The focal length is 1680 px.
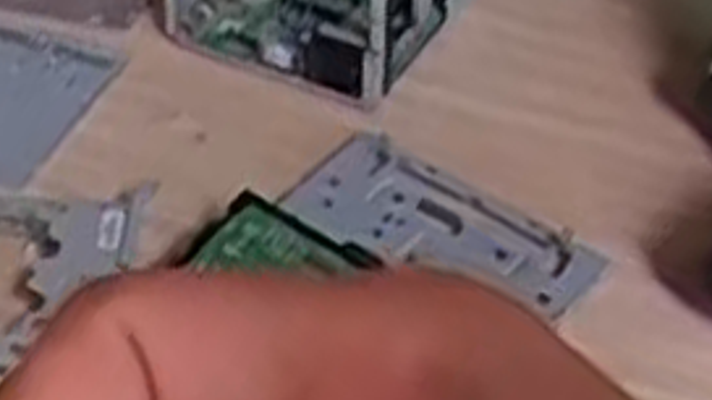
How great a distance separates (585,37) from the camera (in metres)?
1.13

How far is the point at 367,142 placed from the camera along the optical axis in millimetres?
1061

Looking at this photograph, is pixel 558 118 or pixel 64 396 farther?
pixel 558 118

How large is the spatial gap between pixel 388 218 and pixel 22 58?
0.960 ft

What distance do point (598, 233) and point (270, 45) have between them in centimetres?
24.3

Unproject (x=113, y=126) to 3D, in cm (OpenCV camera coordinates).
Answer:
(-16.2, -4.9, 111.9)

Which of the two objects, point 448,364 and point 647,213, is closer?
point 448,364

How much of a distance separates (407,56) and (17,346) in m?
0.33

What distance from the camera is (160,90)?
44.28 inches

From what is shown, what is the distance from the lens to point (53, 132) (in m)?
1.10

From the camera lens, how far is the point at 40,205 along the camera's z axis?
1017 millimetres

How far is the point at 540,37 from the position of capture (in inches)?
45.47

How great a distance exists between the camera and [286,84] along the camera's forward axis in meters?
1.09

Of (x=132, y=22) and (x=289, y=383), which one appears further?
(x=132, y=22)

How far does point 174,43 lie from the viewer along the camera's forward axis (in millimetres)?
1141

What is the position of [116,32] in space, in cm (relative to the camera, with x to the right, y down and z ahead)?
(-16.4, -11.5, 114.9)

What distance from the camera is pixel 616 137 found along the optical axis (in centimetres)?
109.1

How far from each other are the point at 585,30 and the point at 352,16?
157 mm

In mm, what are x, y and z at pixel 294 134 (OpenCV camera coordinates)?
(-40, -42, 1090)

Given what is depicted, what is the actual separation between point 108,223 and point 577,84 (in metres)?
0.32

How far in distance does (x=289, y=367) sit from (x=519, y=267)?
819 millimetres
